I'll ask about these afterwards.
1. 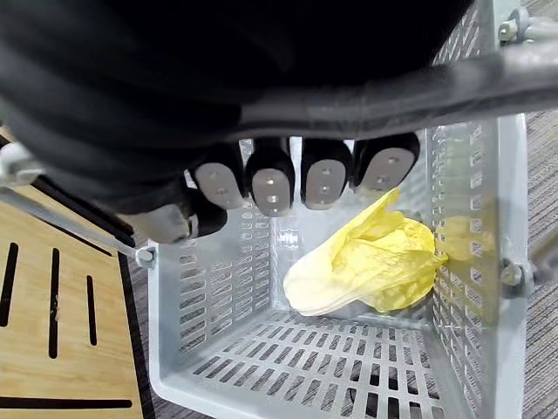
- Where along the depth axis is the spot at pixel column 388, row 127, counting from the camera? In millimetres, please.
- 61 mm
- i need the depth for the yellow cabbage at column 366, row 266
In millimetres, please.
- 300 mm
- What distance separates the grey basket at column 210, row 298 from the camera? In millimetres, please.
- 274 mm
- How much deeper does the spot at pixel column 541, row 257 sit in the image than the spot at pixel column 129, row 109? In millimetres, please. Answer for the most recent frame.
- 50 mm
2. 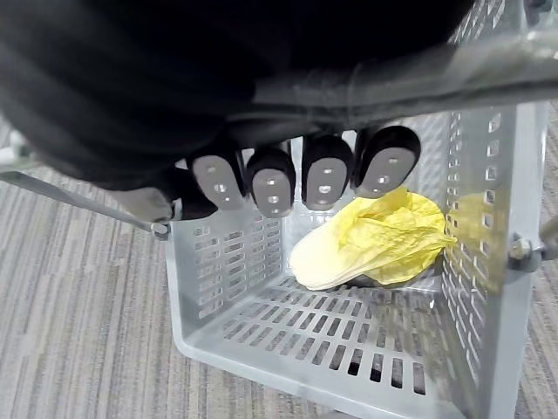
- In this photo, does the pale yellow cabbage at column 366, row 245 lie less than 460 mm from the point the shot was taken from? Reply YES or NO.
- YES
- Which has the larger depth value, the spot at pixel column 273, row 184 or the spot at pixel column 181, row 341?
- The spot at pixel column 181, row 341
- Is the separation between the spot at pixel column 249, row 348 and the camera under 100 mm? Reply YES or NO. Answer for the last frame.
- NO
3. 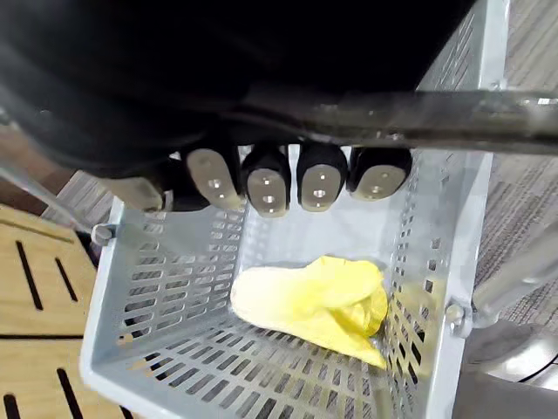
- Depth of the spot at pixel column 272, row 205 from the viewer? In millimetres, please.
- 95 mm
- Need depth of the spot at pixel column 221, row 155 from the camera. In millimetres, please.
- 73 mm
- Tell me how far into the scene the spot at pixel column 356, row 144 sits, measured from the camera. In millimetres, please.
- 64 mm
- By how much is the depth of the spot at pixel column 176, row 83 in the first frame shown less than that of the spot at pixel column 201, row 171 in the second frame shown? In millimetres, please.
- 30 mm
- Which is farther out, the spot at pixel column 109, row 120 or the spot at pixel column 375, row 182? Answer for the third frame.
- The spot at pixel column 375, row 182
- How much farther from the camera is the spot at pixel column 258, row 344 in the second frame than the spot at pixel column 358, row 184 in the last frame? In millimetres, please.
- 154 mm
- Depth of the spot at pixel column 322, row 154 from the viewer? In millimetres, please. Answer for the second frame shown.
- 77 mm
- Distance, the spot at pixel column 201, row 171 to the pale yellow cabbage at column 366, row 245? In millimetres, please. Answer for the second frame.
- 266 mm
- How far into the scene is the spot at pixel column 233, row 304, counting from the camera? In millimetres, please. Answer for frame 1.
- 304 mm
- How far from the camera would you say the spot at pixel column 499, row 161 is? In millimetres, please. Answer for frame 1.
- 130 mm
